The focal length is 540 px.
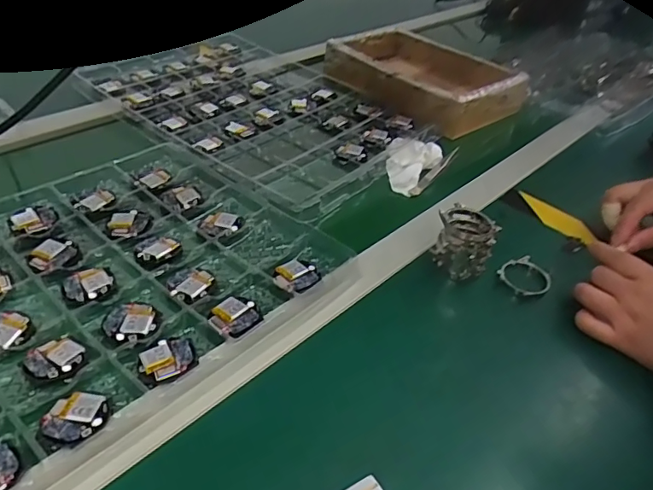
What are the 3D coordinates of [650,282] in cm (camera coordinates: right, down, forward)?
(26.1, 3.0, 43.3)

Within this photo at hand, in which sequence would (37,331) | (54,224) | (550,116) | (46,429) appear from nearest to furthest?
(46,429) < (37,331) < (54,224) < (550,116)

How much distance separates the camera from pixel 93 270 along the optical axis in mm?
472

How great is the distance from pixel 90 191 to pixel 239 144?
193 mm

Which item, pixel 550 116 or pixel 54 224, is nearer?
pixel 54 224

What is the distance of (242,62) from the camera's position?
0.861 m

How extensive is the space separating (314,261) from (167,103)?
1.196 feet

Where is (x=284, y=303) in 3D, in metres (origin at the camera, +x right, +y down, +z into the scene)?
(-0.035, 0.049, 0.449)

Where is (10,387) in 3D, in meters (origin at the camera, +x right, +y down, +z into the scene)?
(-0.219, 0.099, 0.373)

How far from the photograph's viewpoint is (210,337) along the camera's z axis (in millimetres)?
420

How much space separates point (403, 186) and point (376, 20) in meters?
0.767

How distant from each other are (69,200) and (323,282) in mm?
279

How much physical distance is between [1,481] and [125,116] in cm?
49.8

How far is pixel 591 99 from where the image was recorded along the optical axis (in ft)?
2.717

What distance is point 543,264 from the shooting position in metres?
0.530

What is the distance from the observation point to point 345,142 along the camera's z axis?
27.48 inches

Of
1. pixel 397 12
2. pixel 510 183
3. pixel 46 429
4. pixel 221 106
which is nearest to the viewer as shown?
pixel 46 429

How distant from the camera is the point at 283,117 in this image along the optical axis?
738 mm

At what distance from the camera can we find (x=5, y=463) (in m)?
0.324

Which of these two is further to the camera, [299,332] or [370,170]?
[370,170]

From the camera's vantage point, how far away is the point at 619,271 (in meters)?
0.461

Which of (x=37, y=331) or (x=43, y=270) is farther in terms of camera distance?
(x=43, y=270)

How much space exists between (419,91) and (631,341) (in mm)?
440
